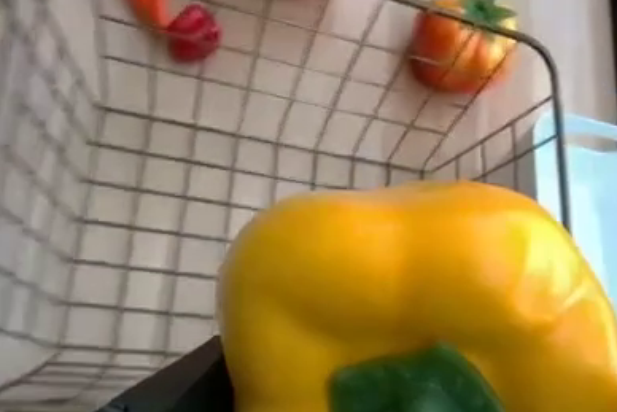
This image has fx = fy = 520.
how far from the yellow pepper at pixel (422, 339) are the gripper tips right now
Straight-line range from the fingertips to the yellow pepper at pixel (422, 339): 1.2 in.
